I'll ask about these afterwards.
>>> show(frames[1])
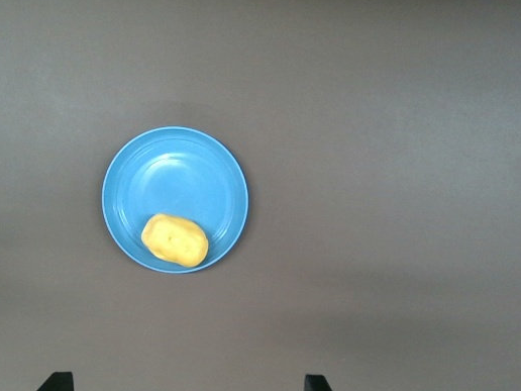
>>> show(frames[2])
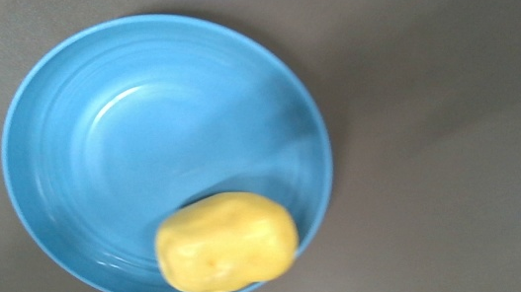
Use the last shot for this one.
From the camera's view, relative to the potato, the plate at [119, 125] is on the left.
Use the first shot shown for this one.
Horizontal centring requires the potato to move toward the right.
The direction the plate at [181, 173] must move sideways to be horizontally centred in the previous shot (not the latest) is right.
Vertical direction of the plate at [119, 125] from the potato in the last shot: up
